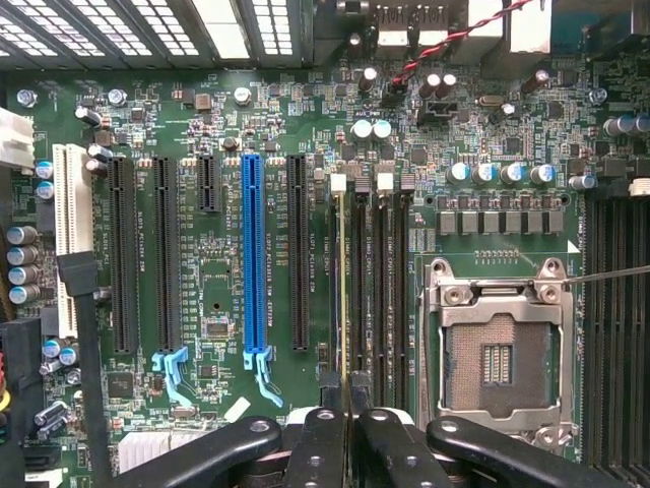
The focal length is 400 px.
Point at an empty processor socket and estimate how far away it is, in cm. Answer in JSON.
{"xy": [497, 356], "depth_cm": 19.2}
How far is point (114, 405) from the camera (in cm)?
19.1
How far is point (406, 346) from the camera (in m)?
0.191
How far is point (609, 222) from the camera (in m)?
0.192
